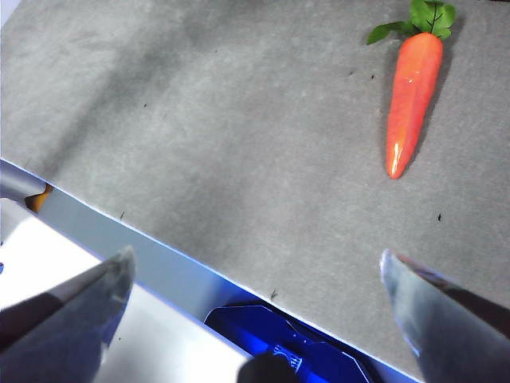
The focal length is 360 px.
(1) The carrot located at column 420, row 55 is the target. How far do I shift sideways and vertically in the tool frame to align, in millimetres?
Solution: Move the gripper 147 millimetres right and 68 millimetres up.
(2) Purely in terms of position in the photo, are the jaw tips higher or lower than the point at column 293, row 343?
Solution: The jaw tips are higher in the photo.
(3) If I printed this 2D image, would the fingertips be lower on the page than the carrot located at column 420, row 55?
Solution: Yes.
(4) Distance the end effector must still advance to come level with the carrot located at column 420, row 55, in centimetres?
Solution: Approx. 23.9 centimetres.
